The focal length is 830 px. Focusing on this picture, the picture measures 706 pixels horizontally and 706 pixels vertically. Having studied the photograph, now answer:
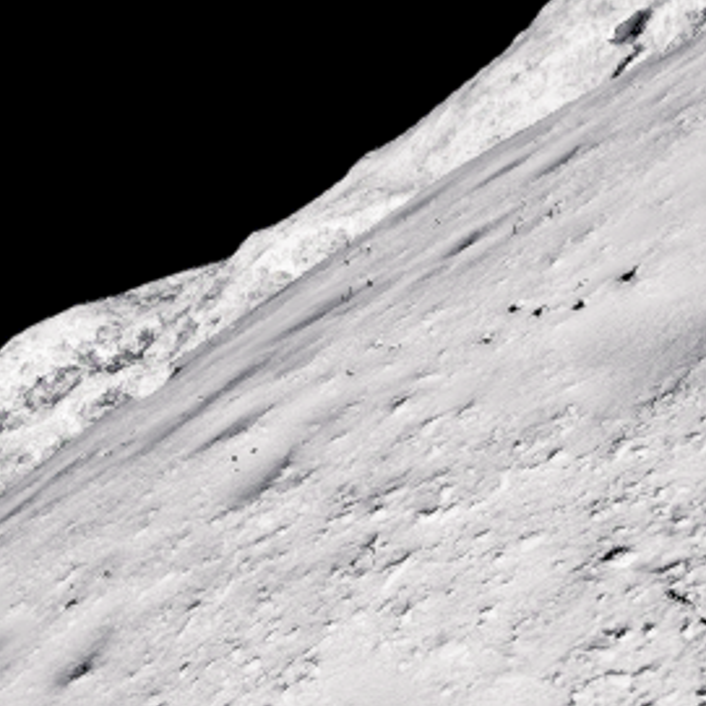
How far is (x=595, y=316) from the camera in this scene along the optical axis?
431 centimetres

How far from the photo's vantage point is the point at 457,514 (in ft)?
11.4

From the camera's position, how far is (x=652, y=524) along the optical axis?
9.45 ft

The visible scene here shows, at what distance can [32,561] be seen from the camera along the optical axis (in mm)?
5468

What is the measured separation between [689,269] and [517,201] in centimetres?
284

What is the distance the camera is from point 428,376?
185 inches

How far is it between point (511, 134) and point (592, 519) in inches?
310

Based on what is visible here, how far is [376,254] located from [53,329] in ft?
21.9

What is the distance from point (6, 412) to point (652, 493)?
425 inches

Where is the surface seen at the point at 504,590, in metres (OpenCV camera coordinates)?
(0.50, 0.82, 2.94)

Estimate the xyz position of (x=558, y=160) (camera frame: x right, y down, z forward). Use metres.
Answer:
(1.64, -1.58, 7.45)

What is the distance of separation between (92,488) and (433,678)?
4300 millimetres

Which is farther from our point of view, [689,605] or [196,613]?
[196,613]

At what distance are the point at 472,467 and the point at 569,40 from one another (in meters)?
8.55

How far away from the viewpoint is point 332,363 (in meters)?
5.76

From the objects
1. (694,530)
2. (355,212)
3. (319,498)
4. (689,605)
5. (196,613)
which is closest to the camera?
(689,605)

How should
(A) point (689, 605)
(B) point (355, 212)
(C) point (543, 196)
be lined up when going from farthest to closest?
(B) point (355, 212)
(C) point (543, 196)
(A) point (689, 605)

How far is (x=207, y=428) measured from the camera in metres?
6.05

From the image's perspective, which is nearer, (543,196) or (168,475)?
(168,475)

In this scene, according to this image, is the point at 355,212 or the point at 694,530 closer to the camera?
the point at 694,530

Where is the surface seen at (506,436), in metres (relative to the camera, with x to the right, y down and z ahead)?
(0.64, 0.37, 3.78)

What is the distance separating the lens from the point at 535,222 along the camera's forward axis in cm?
609

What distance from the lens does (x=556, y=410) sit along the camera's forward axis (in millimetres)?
3764
